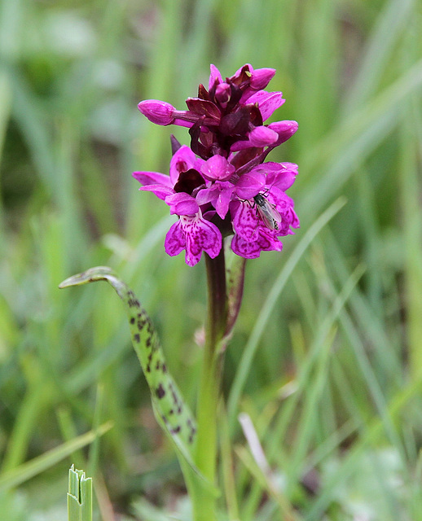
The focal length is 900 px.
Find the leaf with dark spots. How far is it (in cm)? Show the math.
Pixel: (151, 364)
Edge pixels: (100, 266), (200, 473)
Size in the image = √((200 − 100)² + (473 − 266)²) = 230 px
True size ≈ 5.2 cm
Distance = focal length × true size ÷ size in the image = 900 × 5.2 ÷ 230 = 20.3 cm
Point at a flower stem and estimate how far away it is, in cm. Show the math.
Pixel: (209, 385)
Edge pixels: (202, 519), (221, 248)
Size in the image = √((221 − 202)² + (519 − 248)²) = 272 px
True size ≈ 6.4 cm
Distance = focal length × true size ÷ size in the image = 900 × 6.4 ÷ 272 = 21.2 cm
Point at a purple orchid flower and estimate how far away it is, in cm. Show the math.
Pixel: (226, 168)
Edge pixels: (214, 257), (230, 76)
Size in the image = √((230 − 214)² + (257 − 76)²) = 182 px
True size ≈ 3.8 cm
Distance = focal length × true size ÷ size in the image = 900 × 3.8 ÷ 182 = 18.8 cm
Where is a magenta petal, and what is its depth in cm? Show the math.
Pixel: (255, 245)
Edge pixels: (231, 247), (281, 242)
Size in the image = √((281 − 231)² + (247 − 242)²) = 50 px
True size ≈ 1.1 cm
Distance = focal length × true size ÷ size in the image = 900 × 1.1 ÷ 50 = 19.8 cm
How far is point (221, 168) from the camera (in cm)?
18.3
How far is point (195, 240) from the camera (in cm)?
19.0
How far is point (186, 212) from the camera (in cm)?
18.9
